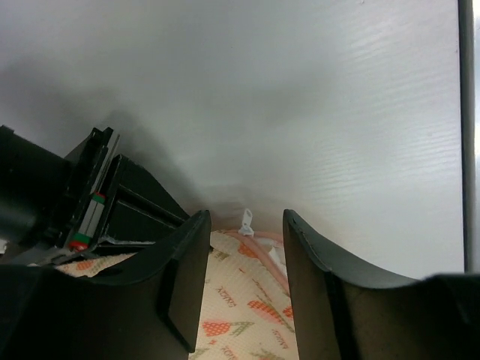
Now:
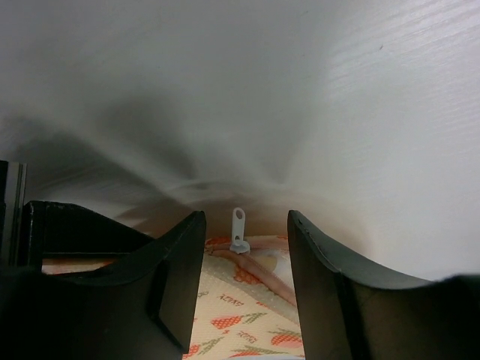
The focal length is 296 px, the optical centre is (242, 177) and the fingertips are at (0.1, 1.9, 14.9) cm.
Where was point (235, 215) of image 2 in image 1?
[246, 212]
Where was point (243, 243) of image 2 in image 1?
[249, 228]
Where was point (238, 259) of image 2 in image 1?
[243, 239]
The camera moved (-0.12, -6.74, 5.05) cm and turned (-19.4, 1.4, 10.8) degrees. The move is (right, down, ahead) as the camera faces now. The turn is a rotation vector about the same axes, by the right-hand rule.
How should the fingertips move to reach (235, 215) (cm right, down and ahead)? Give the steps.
In image 1: (246, 212)
Lens distortion: small
Corrected for the turn = (246, 212) rotated by (19.4, -1.4, -10.8) degrees = (236, 110)
Parallax in y = 110 - 215 = -105 px
Pixels from centre = 110 - 177 = -67 px
Depth = (focal length * move down - pixels from centre * move ahead) / parallax = (296 * (-6.74) - (-67) * 5.05) / (-105) = (-1995.04 - (-338.35)) / (-105) = -1656.69 / (-105) = 15.8 cm
Right of the camera = (x - centre x) * depth / focal length = (235 - 242) * 15.8 / 296 = -0.4 cm
Down from the camera = (y - centre y) * depth / focal length = (215 - 177) * 15.8 / 296 = 2.0 cm
Offset = (right, down, depth) - fingertips = (-0.4, 2.0, 15.8) - (0.1, 1.9, 14.9) = (-0.5, 0.1, 0.9) cm
Would closing now pinch that exact spot? yes
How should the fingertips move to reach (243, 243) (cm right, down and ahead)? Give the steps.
In image 1: (249, 228)
Lens distortion: small
Corrected for the turn = (249, 228) rotated by (19.4, -1.4, -10.8) degrees = (242, 126)
Parallax in y = 126 - 243 = -117 px
Pixels from centre = 126 - 177 = -51 px
Depth = (focal length * move down - pixels from centre * move ahead) / parallax = (296 * (-6.74) - (-51) * 5.05) / (-117) = (-1995.04 - (-257.55)) / (-117) = -1737.49 / (-117) = 14.9 cm
Right of the camera = (x - centre x) * depth / focal length = (243 - 242) * 14.9 / 296 = 0.1 cm
Down from the camera = (y - centre y) * depth / focal length = (243 - 177) * 14.9 / 296 = 3.3 cm
Offset = (right, down, depth) - fingertips = (0.1, 3.3, 14.9) - (0.1, 1.9, 14.9) = (0.0, 1.4, 0.0) cm
Would closing now pinch that exact spot? yes
